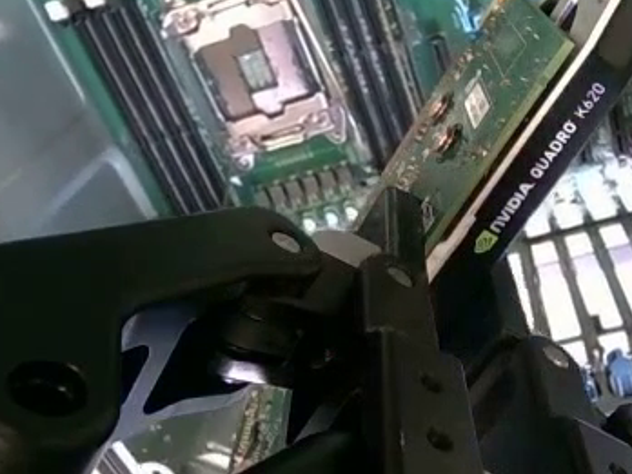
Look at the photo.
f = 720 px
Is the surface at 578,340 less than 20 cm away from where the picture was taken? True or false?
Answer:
False
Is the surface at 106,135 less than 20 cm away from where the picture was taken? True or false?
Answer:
False
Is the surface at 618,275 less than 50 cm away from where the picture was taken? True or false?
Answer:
True
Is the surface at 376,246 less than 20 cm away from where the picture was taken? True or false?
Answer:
True
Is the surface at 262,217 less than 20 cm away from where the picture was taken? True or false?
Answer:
True
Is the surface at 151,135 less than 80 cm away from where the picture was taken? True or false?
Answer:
True
